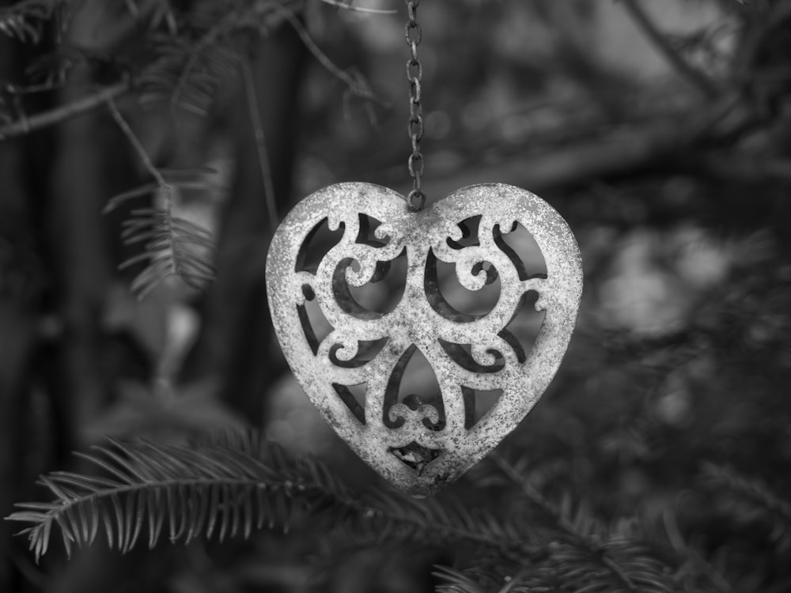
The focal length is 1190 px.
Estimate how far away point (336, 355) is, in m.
0.352
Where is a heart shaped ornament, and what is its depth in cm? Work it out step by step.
Pixel: (421, 320)
Endpoints: (266, 273), (561, 358)
Size in pixels = sqrt((561 - 266)**2 + (358 - 273)**2) = 307 px
True size ~ 9.0 cm
Depth = focal length * true size / size in pixels = 1190 * 9.0 / 307 = 34.9 cm
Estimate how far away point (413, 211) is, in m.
0.347
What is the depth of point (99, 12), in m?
0.412
